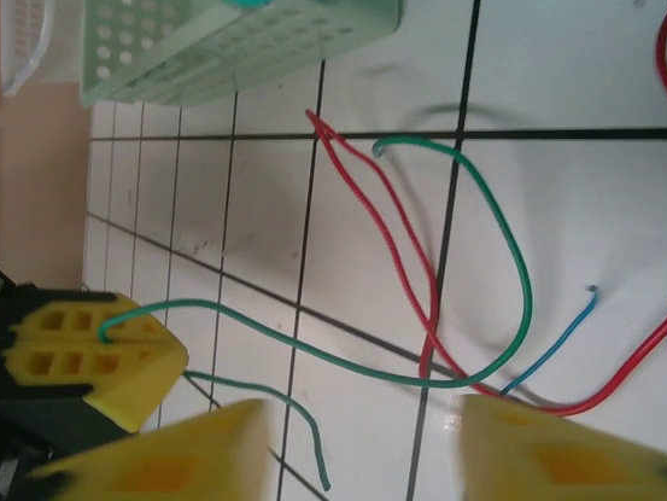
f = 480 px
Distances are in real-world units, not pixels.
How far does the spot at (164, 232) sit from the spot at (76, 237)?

14.2 in

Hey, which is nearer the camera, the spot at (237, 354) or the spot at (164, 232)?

the spot at (237, 354)

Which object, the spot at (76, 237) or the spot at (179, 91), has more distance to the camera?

the spot at (76, 237)

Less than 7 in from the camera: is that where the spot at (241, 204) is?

no

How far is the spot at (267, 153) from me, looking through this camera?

12.3 in

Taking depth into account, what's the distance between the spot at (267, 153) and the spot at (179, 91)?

3.1 in

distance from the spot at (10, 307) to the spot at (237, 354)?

6.4 in

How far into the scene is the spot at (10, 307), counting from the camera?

8.0 in

